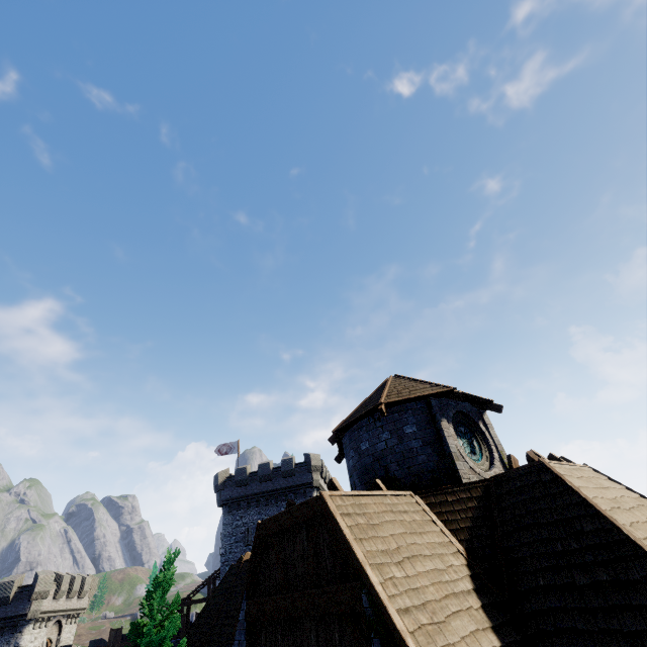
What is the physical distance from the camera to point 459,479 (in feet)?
29.8

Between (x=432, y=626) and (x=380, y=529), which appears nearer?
(x=432, y=626)

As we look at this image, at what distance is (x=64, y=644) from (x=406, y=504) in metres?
49.0

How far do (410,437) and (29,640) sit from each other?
43468 millimetres

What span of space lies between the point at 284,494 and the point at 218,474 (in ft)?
24.8

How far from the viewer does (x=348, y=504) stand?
717 cm

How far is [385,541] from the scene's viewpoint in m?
6.59

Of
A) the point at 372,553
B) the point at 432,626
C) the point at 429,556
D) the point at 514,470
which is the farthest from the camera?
the point at 514,470

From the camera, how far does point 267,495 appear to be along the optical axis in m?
33.5

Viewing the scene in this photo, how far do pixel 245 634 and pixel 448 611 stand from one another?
5.34m

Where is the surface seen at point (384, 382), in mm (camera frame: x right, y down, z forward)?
(2657, 2569, 14055)

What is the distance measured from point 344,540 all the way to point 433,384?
6.71 meters

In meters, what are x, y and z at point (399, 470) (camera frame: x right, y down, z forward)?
(2.30, 4.44, 9.76)

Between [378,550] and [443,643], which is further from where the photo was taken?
[378,550]

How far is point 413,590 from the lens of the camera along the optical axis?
5.74m

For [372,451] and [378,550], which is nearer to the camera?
[378,550]

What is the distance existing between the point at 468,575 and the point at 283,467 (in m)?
30.3

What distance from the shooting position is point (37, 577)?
101ft

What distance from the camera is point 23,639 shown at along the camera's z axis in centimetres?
2895

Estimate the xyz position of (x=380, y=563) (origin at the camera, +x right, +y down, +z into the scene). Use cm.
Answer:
(106, 445, 599)

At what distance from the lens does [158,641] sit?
12.8 meters

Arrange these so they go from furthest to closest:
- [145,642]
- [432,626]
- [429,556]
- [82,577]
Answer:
[82,577] > [145,642] > [429,556] > [432,626]

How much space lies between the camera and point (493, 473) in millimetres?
10305
